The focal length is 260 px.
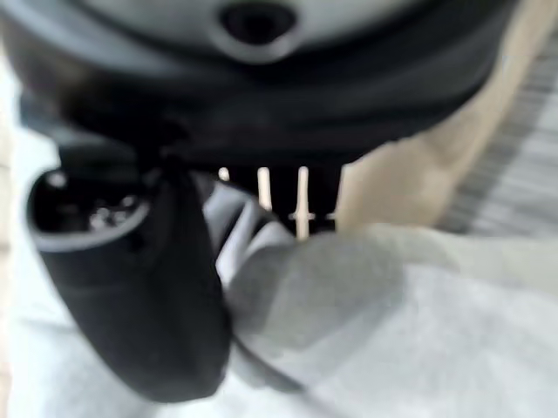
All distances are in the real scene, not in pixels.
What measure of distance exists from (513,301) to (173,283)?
0.120m

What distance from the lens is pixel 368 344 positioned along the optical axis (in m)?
0.109

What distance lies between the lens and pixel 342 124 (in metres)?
0.063

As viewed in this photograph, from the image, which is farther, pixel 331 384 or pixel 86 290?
pixel 331 384

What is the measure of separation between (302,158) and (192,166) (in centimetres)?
3.1

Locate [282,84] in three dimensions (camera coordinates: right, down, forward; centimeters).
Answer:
(0.1, -2.6, 5.1)

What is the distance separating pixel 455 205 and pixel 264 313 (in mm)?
467

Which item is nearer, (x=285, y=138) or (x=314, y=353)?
(x=285, y=138)

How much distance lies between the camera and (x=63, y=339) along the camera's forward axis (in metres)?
0.105

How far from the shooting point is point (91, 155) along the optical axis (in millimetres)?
60

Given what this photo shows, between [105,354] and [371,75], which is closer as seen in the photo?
[371,75]

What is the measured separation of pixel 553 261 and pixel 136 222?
153 millimetres

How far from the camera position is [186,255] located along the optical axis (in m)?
0.071

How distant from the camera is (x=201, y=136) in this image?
61 millimetres

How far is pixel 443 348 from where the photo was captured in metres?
0.106

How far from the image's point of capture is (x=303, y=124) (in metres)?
0.060

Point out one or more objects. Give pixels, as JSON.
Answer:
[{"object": "fabric", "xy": [366, 295]}]

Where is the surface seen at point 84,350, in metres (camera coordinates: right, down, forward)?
(-0.077, 0.052, 0.104)
